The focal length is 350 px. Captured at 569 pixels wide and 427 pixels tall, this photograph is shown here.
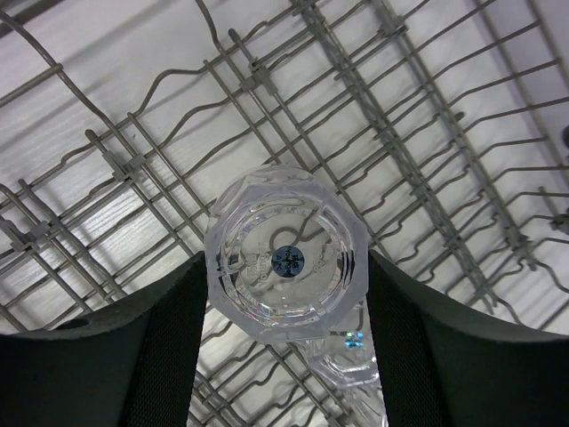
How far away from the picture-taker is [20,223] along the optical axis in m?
0.25

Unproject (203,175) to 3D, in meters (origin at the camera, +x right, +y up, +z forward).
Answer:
(-0.069, 0.031, 0.276)

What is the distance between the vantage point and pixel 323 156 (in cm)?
29.7

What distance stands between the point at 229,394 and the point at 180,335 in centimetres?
21.8

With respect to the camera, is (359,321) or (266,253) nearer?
(266,253)

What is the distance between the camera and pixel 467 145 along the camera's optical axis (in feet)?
1.05

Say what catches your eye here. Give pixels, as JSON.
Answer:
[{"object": "clear cup", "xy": [284, 262]}]

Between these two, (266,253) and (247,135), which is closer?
(266,253)

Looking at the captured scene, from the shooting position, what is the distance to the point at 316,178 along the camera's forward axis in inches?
11.67

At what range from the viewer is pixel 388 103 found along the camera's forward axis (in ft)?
1.00

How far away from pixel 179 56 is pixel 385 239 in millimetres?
229

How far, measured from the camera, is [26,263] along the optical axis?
25.0cm

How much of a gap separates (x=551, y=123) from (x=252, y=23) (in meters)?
0.26

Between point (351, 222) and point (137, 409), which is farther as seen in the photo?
point (351, 222)

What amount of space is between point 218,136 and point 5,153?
0.489 ft

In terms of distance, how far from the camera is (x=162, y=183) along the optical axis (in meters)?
0.27

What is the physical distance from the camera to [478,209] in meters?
0.33

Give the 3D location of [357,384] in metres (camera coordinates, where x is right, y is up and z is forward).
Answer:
(0.044, -0.109, 0.222)
